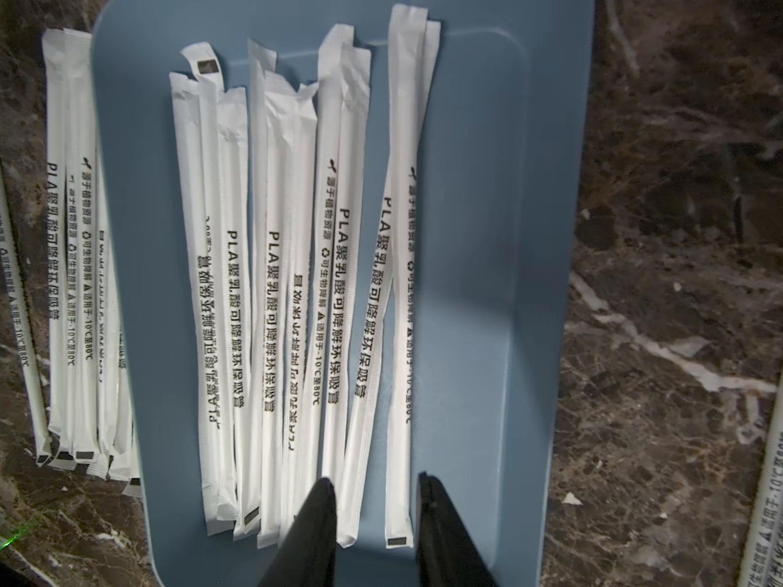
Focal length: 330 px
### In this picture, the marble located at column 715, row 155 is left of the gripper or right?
Right.

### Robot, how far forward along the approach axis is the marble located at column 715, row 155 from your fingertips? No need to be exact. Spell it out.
Eight centimetres.

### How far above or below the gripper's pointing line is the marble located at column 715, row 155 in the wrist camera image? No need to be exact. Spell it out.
Up: eight centimetres.

